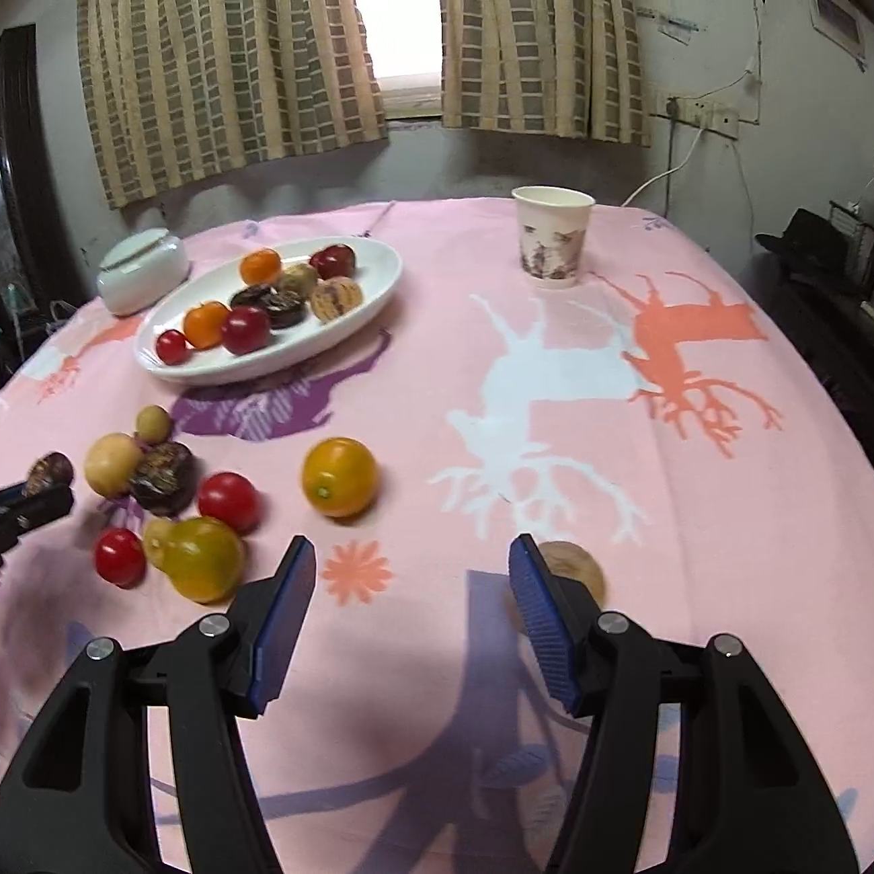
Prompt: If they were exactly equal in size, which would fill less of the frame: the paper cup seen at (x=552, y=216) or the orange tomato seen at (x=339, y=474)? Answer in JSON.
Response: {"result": "the paper cup"}

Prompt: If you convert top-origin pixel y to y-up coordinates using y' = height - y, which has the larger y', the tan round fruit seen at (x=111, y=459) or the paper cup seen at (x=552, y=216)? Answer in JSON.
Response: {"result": "the paper cup"}

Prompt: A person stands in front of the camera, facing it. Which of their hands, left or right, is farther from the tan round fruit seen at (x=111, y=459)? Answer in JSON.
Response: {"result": "left"}

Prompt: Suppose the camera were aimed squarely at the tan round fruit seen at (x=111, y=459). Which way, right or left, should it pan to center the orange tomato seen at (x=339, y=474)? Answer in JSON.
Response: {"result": "right"}

